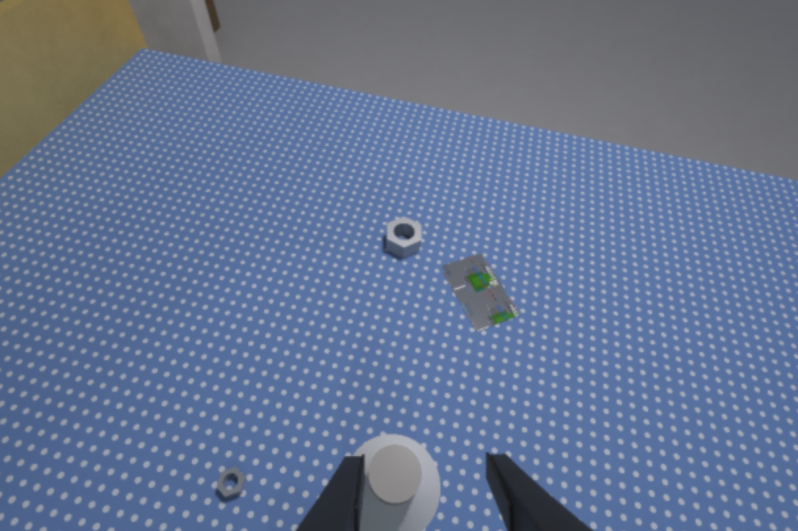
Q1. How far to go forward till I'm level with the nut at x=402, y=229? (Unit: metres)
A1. 0.384m

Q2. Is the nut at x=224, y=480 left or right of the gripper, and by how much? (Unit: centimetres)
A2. Left 14.6cm

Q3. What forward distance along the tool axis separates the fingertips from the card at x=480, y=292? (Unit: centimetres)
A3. 34.8cm

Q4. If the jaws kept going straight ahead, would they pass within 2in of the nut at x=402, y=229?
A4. No

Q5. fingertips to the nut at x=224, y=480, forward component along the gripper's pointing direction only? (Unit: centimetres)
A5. 22.4cm

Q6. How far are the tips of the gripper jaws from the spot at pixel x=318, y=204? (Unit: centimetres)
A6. 44.2cm

